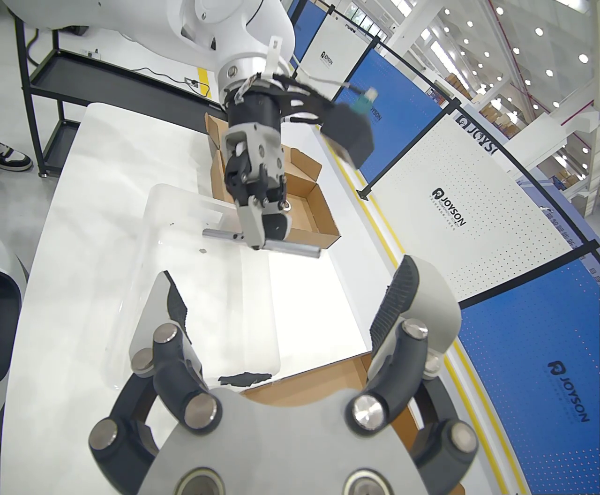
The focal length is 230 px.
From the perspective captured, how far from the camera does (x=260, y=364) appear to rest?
1.173 feet

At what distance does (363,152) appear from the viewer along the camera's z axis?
20.8 cm

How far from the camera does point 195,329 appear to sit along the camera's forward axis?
36.1 centimetres

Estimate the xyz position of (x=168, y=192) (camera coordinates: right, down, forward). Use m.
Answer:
(-0.208, -0.093, 0.376)

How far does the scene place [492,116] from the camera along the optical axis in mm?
3393

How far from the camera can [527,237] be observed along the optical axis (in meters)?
1.41

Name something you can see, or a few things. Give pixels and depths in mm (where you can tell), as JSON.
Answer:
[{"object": "rod", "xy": [301, 248]}, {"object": "bin", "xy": [154, 243], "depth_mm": 397}]

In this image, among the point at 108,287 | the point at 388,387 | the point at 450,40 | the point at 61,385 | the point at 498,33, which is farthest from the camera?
the point at 450,40

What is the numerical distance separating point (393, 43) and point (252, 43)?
4315 millimetres

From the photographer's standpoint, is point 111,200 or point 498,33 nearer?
point 111,200

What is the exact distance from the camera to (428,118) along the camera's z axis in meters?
1.88

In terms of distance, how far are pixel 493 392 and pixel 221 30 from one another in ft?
7.33

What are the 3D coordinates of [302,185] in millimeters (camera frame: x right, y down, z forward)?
(32, -196, 723)

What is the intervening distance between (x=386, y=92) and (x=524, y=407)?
275.5cm

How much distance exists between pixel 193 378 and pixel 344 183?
2514 millimetres

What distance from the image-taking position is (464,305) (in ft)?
5.38

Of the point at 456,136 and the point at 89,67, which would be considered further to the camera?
the point at 456,136

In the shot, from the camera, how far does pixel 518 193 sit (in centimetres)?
145.4
